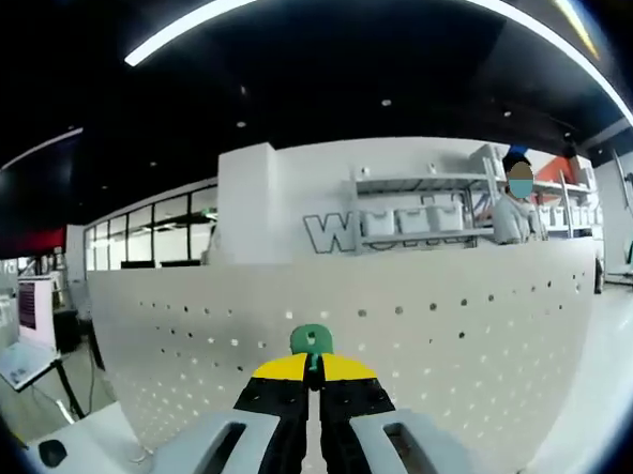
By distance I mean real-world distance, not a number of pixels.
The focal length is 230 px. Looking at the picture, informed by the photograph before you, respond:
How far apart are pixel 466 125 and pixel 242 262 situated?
332.9 cm

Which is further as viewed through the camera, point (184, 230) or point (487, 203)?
point (184, 230)

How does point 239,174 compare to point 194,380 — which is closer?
point 194,380

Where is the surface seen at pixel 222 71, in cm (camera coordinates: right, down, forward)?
(-82.6, -149.9, 149.5)

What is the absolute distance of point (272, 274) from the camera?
162 millimetres

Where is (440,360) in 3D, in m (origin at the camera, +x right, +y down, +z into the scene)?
(0.095, 0.092, 0.135)

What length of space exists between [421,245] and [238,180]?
2.368 m

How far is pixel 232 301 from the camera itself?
167 mm

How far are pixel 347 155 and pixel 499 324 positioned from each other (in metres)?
2.811

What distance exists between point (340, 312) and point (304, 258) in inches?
101.10

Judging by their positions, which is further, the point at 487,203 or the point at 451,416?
the point at 487,203

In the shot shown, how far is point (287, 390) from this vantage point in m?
0.068

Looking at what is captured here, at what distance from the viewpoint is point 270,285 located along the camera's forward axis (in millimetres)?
162

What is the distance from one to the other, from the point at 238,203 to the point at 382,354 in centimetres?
274.0

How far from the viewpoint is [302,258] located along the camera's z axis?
2.711 metres

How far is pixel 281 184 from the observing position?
282.5cm

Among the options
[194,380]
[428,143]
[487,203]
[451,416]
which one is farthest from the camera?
[428,143]

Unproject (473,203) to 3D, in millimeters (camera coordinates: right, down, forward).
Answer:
(1979, -445, 2343)

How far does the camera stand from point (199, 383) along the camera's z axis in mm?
169

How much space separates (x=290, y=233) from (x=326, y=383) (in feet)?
8.866

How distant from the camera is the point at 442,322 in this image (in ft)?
0.452

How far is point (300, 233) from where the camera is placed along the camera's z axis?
8.979ft

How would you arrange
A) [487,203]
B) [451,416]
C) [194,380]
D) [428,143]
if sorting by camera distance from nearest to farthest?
[451,416]
[194,380]
[487,203]
[428,143]
